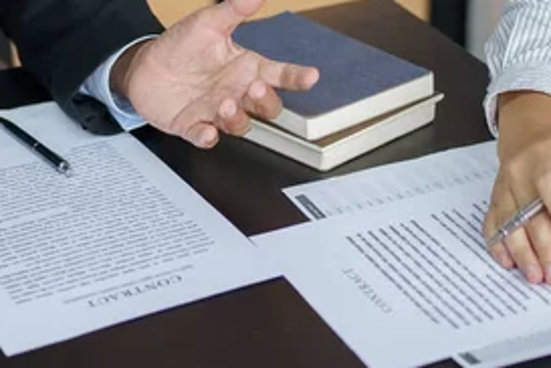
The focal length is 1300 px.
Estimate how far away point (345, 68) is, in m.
1.442
